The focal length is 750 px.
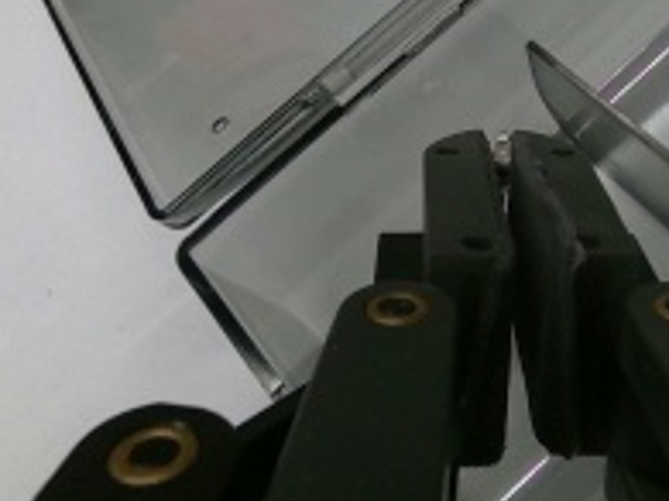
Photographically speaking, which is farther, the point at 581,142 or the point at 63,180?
the point at 63,180

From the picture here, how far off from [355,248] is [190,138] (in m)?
0.05

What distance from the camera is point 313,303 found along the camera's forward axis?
0.14 metres

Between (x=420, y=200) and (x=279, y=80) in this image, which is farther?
(x=279, y=80)

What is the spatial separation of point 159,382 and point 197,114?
0.06 m

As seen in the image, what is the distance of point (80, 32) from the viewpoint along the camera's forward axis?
189 mm

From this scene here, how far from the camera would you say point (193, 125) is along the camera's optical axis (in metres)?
0.17

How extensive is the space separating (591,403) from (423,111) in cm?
8.1

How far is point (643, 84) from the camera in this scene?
13.4 centimetres

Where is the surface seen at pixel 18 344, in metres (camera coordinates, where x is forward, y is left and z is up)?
(0.166, 0.064, -0.019)

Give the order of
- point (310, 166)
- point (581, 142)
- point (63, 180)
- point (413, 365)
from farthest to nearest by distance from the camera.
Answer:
point (63, 180)
point (310, 166)
point (581, 142)
point (413, 365)

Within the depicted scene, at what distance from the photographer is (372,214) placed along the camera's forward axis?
0.14 metres

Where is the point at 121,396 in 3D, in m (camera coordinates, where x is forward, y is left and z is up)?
(0.153, 0.040, -0.028)

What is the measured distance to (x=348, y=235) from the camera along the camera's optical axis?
5.70 inches

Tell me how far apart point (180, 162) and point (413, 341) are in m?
0.11

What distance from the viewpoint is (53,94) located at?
18.7 cm

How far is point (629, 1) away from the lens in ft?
0.46

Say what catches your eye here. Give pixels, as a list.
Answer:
- clear smoky-grey plastic organiser box [238,300]
